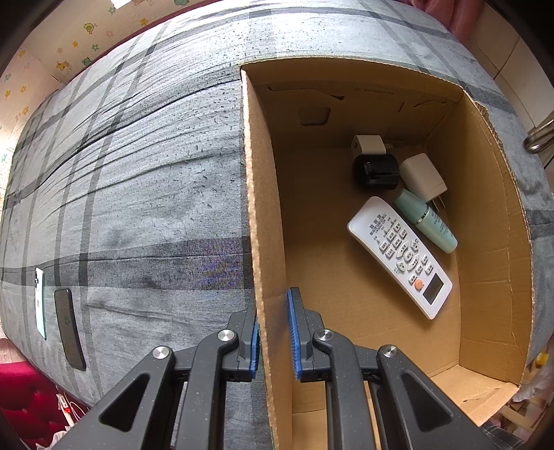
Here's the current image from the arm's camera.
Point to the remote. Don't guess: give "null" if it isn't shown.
(398, 256)
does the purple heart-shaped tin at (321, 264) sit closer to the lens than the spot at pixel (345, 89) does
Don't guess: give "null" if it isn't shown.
null
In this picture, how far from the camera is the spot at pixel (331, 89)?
about 0.137m
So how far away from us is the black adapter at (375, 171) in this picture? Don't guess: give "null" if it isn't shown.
about 0.174m
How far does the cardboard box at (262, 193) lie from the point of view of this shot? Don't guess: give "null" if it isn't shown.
about 0.106m
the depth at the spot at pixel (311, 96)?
about 0.145m
